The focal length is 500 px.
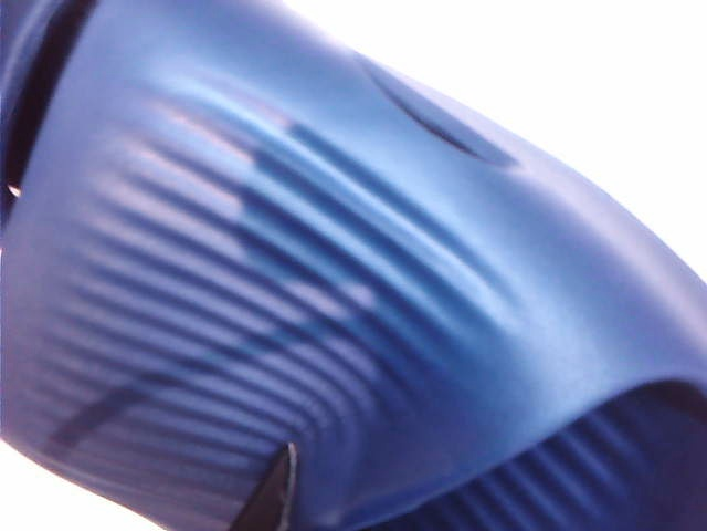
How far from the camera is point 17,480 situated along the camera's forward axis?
0.224 meters

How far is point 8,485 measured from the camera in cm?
22.6
